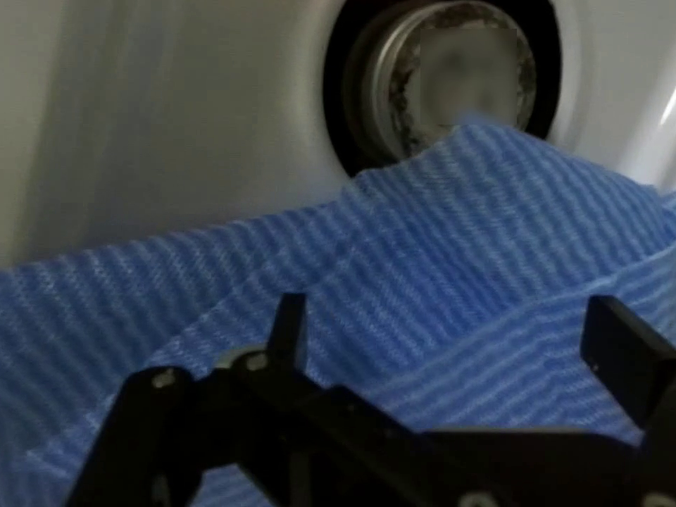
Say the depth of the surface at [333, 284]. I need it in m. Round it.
0.17 metres.

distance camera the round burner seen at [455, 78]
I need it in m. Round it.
0.18 metres.

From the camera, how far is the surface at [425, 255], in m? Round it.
0.17 metres.

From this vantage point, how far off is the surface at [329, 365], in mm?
168 millimetres.

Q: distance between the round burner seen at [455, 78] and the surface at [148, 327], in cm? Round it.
13 centimetres.

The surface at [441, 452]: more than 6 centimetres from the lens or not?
Yep.

